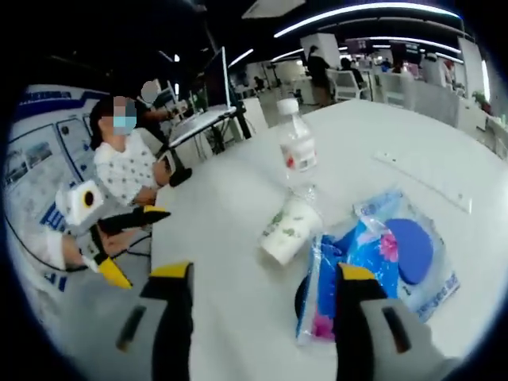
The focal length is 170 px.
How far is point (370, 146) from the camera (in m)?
0.375
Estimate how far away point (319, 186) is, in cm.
32.0
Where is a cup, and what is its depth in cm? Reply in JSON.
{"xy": [288, 230], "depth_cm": 19.5}
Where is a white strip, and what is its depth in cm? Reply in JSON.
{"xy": [239, 59], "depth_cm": 405.7}
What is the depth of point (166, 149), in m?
1.510
